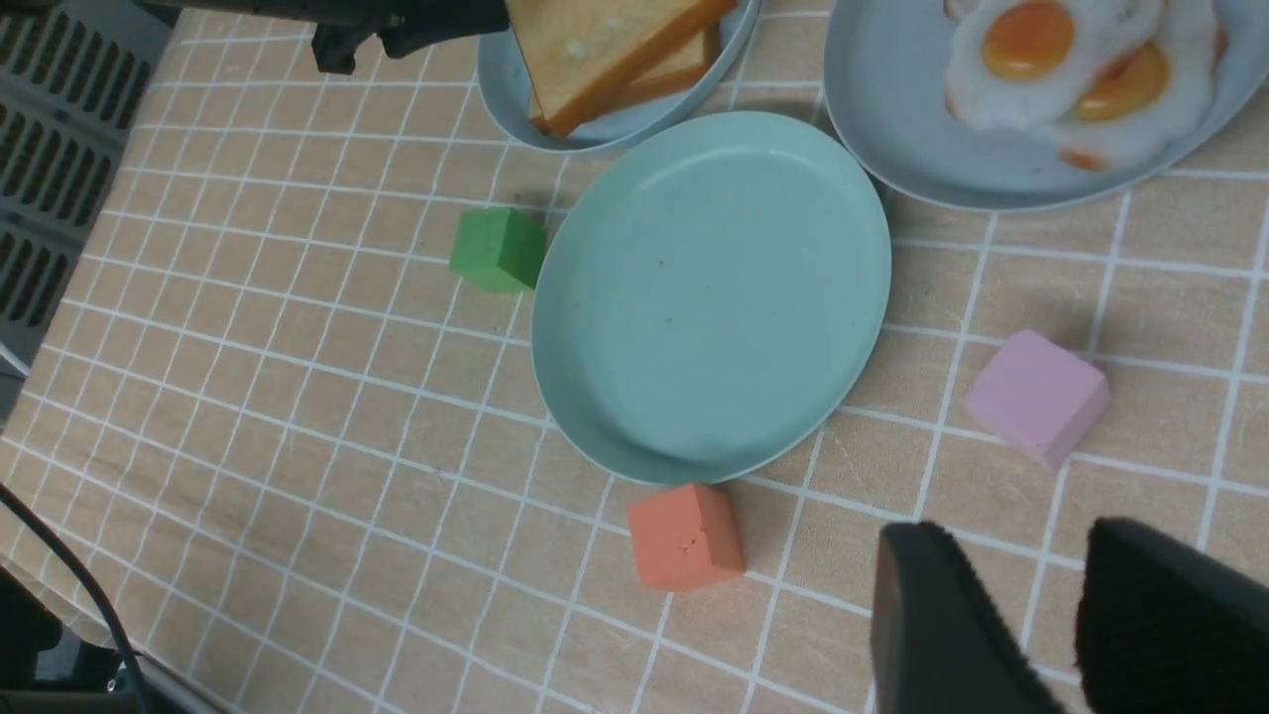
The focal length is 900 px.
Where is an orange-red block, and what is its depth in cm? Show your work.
Pixel: (685, 536)
Endpoints: (634, 549), (735, 526)
Size in pixels = √((735 - 634)² + (549 - 526)²) = 104 px
Actual size ≈ 4.5 cm
Distance = focal length · actual size / size in pixels = 900 · 4.5 / 104 = 38.9 cm
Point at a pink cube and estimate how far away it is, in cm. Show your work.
Pixel: (1037, 398)
Endpoints: (988, 363), (1088, 430)
Size in pixels = √((1088 - 988)² + (430 - 363)²) = 120 px
Actual size ≈ 4.2 cm
Distance = focal length · actual size / size in pixels = 900 · 4.2 / 120 = 31.5 cm
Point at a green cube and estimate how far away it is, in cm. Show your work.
Pixel: (500, 244)
Endpoints: (456, 238), (542, 261)
Size in pixels = √((542 - 456)² + (261 - 238)²) = 89 px
Actual size ≈ 4.8 cm
Distance = focal length · actual size / size in pixels = 900 · 4.8 / 89 = 48.5 cm
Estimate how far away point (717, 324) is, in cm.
43.1
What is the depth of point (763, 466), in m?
0.399
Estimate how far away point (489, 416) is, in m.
0.484
